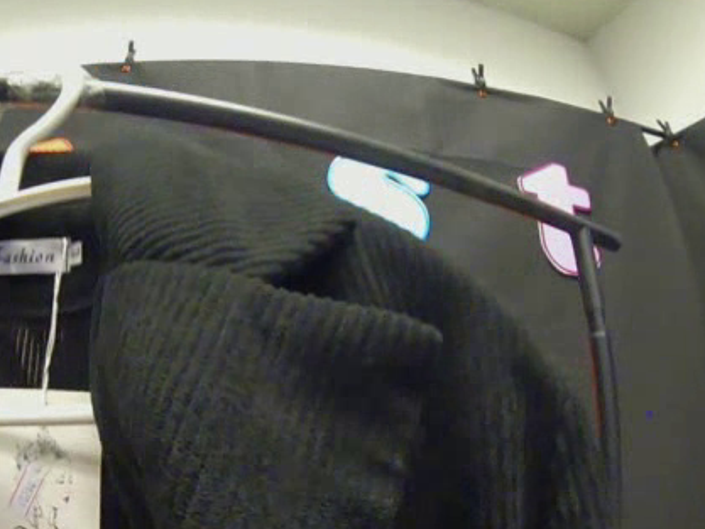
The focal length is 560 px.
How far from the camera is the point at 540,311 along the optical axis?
39.65 inches

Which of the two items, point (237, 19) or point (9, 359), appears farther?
point (237, 19)

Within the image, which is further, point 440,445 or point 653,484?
point 653,484

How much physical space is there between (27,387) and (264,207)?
0.132 metres

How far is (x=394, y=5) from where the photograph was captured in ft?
5.950

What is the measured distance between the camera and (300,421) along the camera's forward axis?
0.115 meters

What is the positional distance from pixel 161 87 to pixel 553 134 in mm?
897

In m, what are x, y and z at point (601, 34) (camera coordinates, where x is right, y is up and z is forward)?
(1.220, 1.316, 2.204)

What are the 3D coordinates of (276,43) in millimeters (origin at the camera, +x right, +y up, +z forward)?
(-195, 783, 1529)

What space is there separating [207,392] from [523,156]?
1.178m

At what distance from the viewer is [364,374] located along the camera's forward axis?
4.92 inches

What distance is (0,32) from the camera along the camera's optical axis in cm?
119.1

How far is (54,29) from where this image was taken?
1.227 metres

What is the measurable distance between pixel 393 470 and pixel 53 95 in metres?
0.261

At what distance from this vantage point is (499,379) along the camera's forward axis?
0.448ft

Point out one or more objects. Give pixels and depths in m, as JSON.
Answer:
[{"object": "white tag", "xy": [46, 492], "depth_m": 0.172}, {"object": "jacket", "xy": [271, 438], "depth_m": 0.111}]

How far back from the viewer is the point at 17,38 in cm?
119.1

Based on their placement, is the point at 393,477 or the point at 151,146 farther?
the point at 151,146
